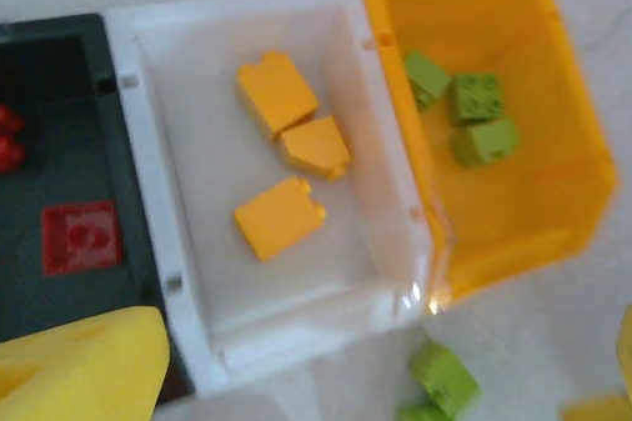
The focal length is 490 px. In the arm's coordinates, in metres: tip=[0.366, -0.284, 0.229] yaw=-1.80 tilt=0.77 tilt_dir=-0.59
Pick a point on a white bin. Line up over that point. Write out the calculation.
White bin: pixel (143, 133)
Spot straight below the gripper: (273, 293)
Error right in the image: about -0.068 m
Error up in the image: about 0.069 m
Image right, in the arm's axes = (cos(yaw), sin(yaw)) = (cos(-1.80), sin(-1.80)) = (-0.227, -0.974)
Image up, in the arm's axes = (-sin(yaw), cos(yaw)) = (0.974, -0.227)
Move = error right * image right + error up * image up = -0.068 * (-0.227, -0.974) + 0.069 * (0.974, -0.227) = (0.083, 0.051) m
Goal = tip + move = (0.366, -0.284) + (0.083, 0.051) = (0.449, -0.233) m
Distance to move = sqrt(0.083^2 + 0.051^2) = 0.097 m
Lined up before moving (within 0.02 m)? 0.097 >= 0.02, so no
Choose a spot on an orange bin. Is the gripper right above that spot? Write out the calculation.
Orange bin: pixel (582, 158)
Spot straight below the gripper: (273, 293)
Error right in the image: about 0.167 m
Error up in the image: about 0.076 m
Image right, in the arm's axes = (cos(yaw), sin(yaw)) = (cos(-1.80), sin(-1.80)) = (-0.227, -0.974)
Image up, in the arm's axes = (-sin(yaw), cos(yaw)) = (0.974, -0.227)
Move = error right * image right + error up * image up = 0.167 * (-0.227, -0.974) + 0.076 * (0.974, -0.227) = (0.036, -0.180) m
Goal = tip + move = (0.366, -0.284) + (0.036, -0.180) = (0.402, -0.464) m
Distance to move = sqrt(0.036^2 + (-0.180)^2) = 0.184 m
Lined up (within 0.02 m)? 0.184 >= 0.02, so no
